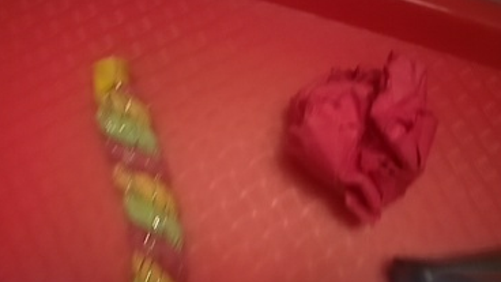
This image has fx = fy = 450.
(1) need width of the red paper
[a] 8 centimetres
[b] 5 centimetres
Solution: [b] 5 centimetres
(2) How far back from the lens is the red paper?
[a] 14 centimetres
[b] 8 centimetres
Solution: [a] 14 centimetres
